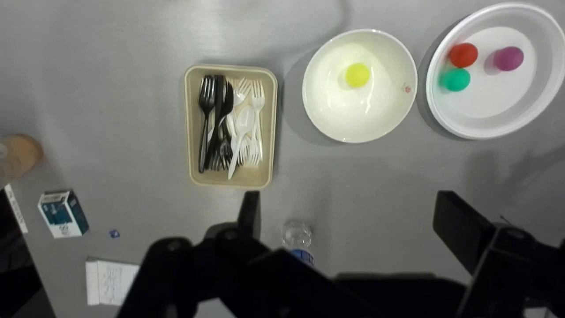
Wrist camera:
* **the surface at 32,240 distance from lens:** 71.4 cm
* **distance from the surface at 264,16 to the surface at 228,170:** 28.0 cm
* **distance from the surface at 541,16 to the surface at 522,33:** 3.4 cm
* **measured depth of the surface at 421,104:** 58.8 cm
